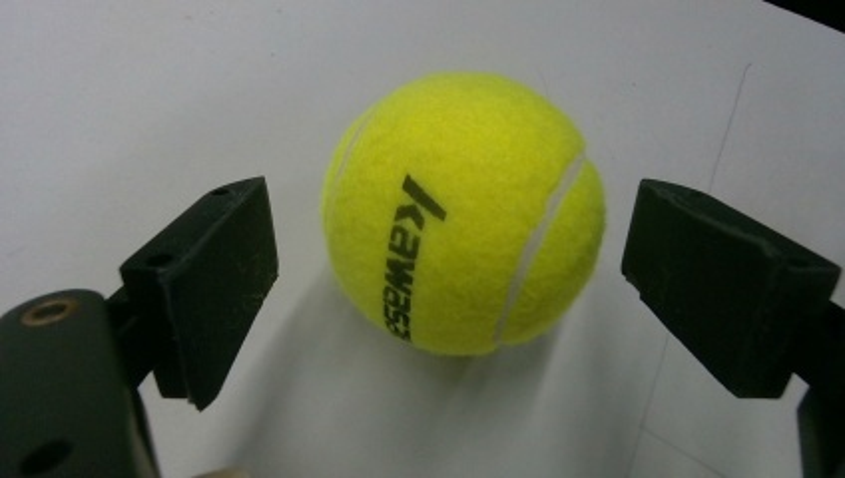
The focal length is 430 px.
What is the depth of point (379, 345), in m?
0.123
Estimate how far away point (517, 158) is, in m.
0.078
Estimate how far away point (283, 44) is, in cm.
17.6
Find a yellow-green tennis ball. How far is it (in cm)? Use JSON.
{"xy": [465, 198], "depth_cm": 7.6}
